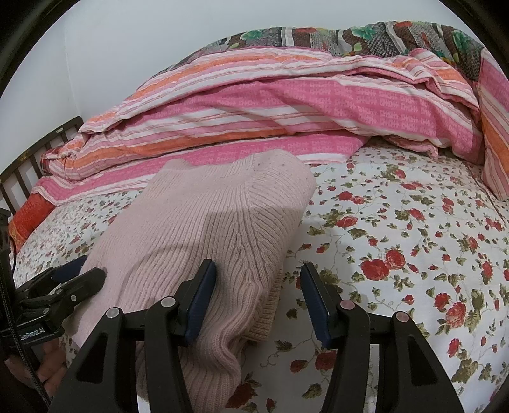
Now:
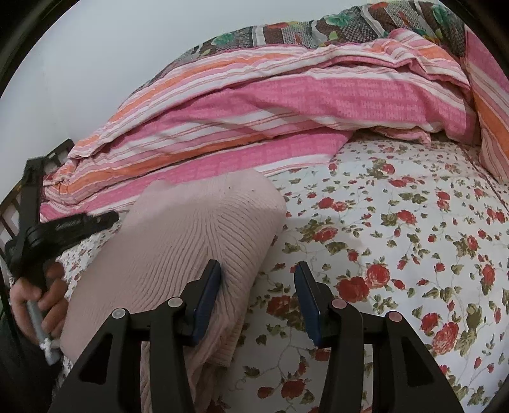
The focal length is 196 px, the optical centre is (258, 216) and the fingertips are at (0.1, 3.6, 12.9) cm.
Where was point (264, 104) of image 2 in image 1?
[292, 101]
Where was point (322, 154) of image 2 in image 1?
[340, 154]
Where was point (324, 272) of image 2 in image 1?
[349, 253]
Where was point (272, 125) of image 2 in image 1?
[295, 122]
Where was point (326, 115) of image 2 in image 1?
[347, 118]
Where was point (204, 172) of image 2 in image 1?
[224, 158]
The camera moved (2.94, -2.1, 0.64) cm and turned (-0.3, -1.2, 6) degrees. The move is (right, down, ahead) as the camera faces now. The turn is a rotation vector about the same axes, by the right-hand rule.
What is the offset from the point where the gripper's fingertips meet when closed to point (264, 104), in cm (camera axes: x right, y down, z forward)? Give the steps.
In image 1: (292, 101)
Lens distortion: too large to triangulate
Depth by eye ≈ 26.0 cm
Right of the camera ≈ 0.9 cm
Down from the camera ≈ -16.7 cm
From the fingertips = (right, down, depth) - fingertips = (0.9, -16.7, 26.0) - (0.1, 3.6, 12.9) = (0.8, -20.3, 13.1) cm
Between the fingers? no
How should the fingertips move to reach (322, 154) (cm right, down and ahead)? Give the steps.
In image 1: (340, 154)
Lens distortion: too large to triangulate
Depth by eye ≈ 26.9 cm
Right of the camera ≈ 9.4 cm
Down from the camera ≈ -9.1 cm
From the fingertips = (right, down, depth) - fingertips = (9.4, -9.1, 26.9) - (0.1, 3.6, 12.9) = (9.3, -12.7, 14.0) cm
Between the fingers? no
